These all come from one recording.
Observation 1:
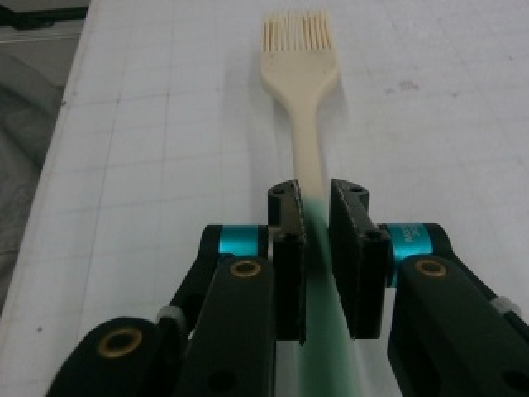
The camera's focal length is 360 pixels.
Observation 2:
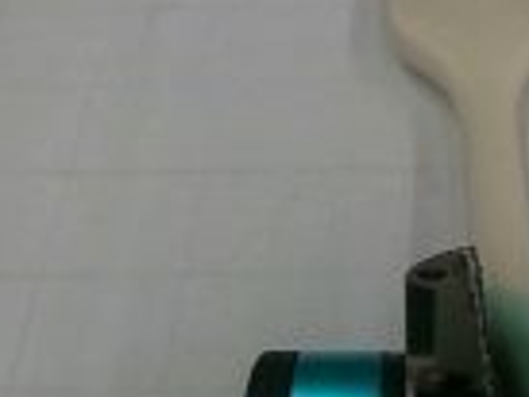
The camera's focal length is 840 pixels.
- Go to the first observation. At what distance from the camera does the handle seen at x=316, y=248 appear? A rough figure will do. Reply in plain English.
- The distance between the lens and the handle seen at x=316, y=248 is 0.10 meters.
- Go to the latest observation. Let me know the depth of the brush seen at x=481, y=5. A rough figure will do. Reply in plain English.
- The brush seen at x=481, y=5 sits 0.15 meters from the camera.
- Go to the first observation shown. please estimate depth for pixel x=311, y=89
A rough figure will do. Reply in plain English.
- Pixel x=311, y=89 is at a depth of 0.15 meters.
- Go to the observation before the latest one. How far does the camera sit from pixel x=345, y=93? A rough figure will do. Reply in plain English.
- Seen from the camera, pixel x=345, y=93 lies at a depth of 0.17 meters.
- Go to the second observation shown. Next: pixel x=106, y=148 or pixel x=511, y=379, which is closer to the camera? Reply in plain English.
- Looking at pixel x=106, y=148 and pixel x=511, y=379, what sits nearer the lens is pixel x=511, y=379.
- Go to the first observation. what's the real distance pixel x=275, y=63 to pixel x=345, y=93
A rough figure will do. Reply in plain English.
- The 3D distance between pixel x=275, y=63 and pixel x=345, y=93 comes to 0.03 meters.
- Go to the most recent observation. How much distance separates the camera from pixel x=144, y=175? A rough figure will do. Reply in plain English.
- The camera sees pixel x=144, y=175 at a depth of 0.15 meters.
